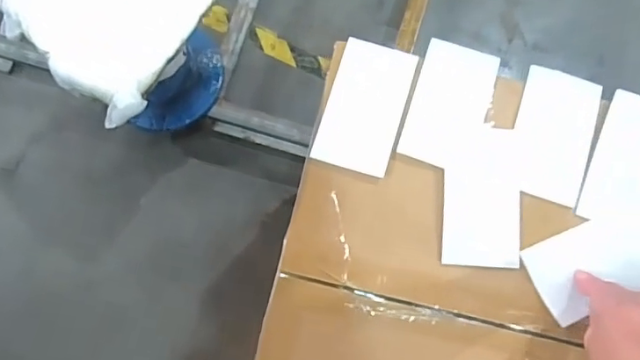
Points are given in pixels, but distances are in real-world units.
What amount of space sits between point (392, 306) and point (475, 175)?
0.160 metres

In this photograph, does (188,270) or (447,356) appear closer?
(447,356)

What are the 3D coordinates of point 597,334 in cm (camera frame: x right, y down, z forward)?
(22.9, 12.8, 43.8)

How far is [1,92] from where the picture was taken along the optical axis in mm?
1196

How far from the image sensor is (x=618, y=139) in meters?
0.567

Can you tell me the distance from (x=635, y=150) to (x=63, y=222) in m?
1.038

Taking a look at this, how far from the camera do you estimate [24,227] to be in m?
1.114

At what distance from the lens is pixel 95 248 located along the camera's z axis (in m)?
1.095

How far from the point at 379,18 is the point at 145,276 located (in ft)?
2.562

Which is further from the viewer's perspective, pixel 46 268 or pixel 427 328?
pixel 46 268

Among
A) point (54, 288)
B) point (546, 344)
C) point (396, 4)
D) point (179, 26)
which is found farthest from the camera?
point (396, 4)

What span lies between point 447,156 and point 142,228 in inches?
30.04

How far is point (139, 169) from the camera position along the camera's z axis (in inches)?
44.53

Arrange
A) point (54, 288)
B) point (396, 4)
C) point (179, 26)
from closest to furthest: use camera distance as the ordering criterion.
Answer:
point (179, 26) → point (54, 288) → point (396, 4)

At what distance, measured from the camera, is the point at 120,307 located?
3.474 feet

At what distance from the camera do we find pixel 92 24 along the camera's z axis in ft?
2.484

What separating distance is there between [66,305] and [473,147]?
0.868m

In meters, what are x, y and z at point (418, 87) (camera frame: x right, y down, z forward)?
(0.106, -0.101, 0.577)

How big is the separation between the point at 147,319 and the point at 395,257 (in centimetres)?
70.5

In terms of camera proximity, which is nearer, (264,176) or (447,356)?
(447,356)

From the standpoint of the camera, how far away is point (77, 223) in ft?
3.653

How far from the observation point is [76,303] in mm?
1050

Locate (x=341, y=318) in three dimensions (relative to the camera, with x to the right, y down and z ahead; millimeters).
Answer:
(21, 136, 523)
